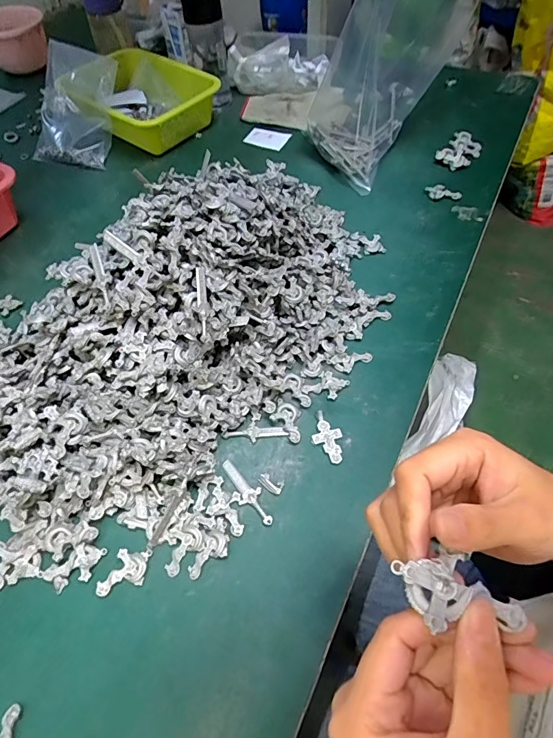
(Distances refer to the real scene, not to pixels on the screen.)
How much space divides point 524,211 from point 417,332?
1618 mm

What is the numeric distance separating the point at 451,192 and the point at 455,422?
1.499ft

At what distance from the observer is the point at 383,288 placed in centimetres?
56.8

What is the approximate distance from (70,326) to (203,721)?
1.223 ft

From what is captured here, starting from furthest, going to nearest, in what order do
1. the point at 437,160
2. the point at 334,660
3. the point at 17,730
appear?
the point at 437,160 > the point at 334,660 > the point at 17,730

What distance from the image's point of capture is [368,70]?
0.690 metres

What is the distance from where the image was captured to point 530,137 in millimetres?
1584

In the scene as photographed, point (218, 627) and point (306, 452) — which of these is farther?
point (306, 452)

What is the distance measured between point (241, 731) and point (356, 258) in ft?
1.687

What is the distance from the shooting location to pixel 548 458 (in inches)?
47.45

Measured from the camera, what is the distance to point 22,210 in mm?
708

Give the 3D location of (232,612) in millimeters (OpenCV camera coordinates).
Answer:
(-36, 203, 362)

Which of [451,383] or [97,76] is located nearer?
[97,76]

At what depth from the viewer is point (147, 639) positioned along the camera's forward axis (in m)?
0.355

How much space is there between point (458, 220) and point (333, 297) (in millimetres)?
250

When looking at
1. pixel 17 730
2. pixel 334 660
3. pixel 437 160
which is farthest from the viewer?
pixel 437 160

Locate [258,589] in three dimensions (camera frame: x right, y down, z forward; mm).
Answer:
(-16, 189, 371)

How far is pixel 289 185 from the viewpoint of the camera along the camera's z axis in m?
0.589

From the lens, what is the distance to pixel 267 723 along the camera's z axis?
12.67 inches

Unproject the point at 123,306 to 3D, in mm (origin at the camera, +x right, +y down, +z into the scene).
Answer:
(-157, -64, 444)

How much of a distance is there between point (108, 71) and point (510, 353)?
4.285 ft

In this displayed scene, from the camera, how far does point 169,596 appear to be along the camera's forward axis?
37.1 cm

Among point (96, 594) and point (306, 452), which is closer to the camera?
point (96, 594)
